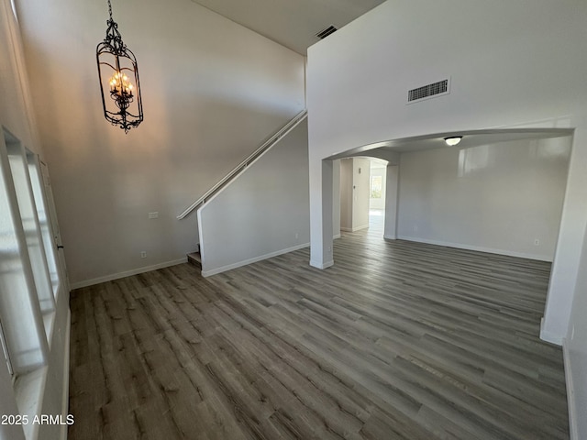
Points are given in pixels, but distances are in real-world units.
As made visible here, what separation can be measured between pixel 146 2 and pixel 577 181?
7.45 metres

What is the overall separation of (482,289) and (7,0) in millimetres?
7943

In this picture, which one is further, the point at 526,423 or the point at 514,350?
the point at 514,350

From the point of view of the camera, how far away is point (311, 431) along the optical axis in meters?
1.77

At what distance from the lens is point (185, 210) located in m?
5.50

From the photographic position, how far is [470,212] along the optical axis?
6.08 metres

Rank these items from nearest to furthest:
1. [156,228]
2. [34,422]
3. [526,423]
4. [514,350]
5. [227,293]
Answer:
[34,422], [526,423], [514,350], [227,293], [156,228]

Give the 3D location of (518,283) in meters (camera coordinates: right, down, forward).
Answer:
(3.92, 1.11, 4.07)

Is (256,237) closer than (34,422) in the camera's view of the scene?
No

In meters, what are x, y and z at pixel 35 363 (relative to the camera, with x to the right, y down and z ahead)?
(-1.80, 1.00, 1.63)

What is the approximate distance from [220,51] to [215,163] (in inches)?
109

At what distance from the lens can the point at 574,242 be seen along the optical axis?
2.39 metres

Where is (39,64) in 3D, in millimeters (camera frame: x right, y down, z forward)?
(-4156, -2548, 3836)

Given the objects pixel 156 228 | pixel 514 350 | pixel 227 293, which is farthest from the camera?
pixel 156 228

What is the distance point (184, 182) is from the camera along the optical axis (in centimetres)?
546

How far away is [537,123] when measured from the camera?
2381 millimetres

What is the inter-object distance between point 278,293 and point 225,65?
5.68 metres

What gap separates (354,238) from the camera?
7.55m

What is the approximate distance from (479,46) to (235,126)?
5053 mm

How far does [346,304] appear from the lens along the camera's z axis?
3.55m

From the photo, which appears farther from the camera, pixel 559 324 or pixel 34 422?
pixel 559 324

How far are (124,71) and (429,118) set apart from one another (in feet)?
18.1

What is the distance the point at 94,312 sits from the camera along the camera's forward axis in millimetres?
3551
